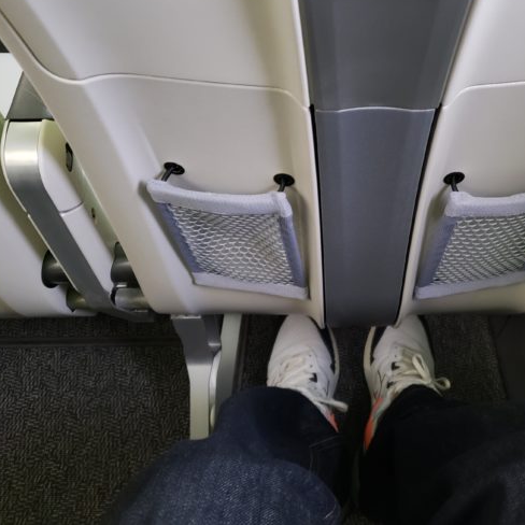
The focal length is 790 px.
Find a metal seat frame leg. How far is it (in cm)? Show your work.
Location: (209, 364)
Endpoints: (204, 437), (212, 315)
Size in the image = sqrt((212 - 204)^2 + (437 - 315)^2) = 122 px
Actual size: about 19.5 cm
Depth = focal length * actual size / size in the image = 790 * 19.5 / 122 = 126.3 cm
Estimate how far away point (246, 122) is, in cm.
75.0
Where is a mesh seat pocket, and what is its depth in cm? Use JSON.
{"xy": [493, 239], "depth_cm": 88.4}
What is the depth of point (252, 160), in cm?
79.7
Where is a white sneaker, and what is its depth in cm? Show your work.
Location: (397, 366)
Endpoints: (364, 448), (417, 317)
Size in the image = sqrt((417 - 364)^2 + (448 - 317)^2) = 141 px
Actual size: about 23.2 cm
Depth = focal length * actual size / size in the image = 790 * 23.2 / 141 = 130.0 cm
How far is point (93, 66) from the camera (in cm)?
70.3
